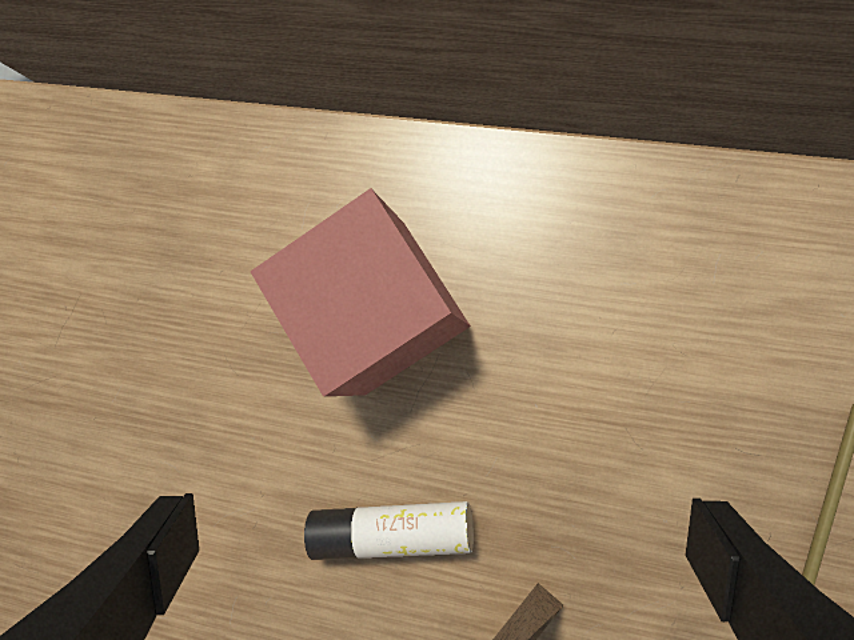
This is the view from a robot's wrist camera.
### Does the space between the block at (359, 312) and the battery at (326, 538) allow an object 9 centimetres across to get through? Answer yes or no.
No

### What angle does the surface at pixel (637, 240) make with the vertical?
Approximately 90 degrees

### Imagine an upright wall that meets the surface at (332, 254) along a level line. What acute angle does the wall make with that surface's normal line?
Approximately 0 degrees

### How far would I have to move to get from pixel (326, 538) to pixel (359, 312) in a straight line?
Approximately 10 centimetres

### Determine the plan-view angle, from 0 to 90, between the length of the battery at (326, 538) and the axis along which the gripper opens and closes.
Approximately 5 degrees

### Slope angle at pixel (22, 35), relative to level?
Approximately 90 degrees

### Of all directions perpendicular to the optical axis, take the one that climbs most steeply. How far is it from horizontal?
Approximately 12 degrees

